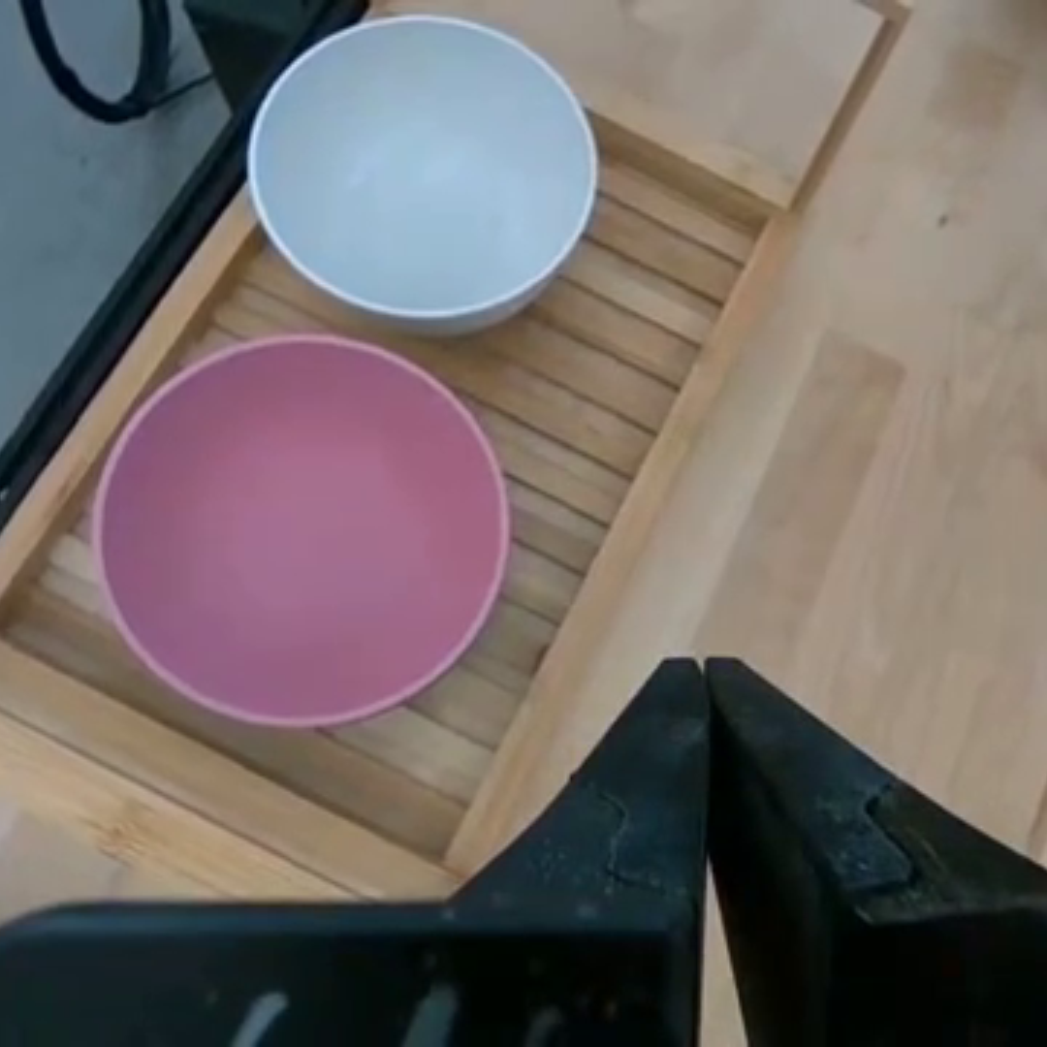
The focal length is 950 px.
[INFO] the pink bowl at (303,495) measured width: 148 mm.
